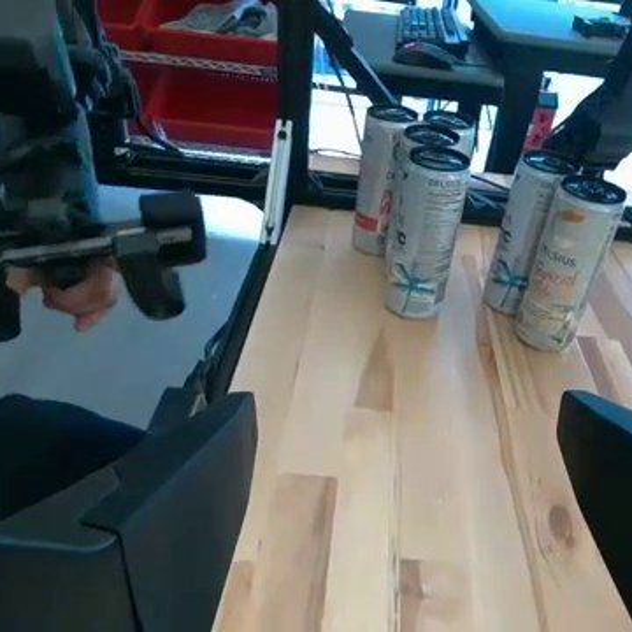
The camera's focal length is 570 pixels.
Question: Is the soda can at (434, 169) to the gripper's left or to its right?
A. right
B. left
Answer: A

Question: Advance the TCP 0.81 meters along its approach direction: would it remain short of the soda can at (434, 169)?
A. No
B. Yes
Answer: A

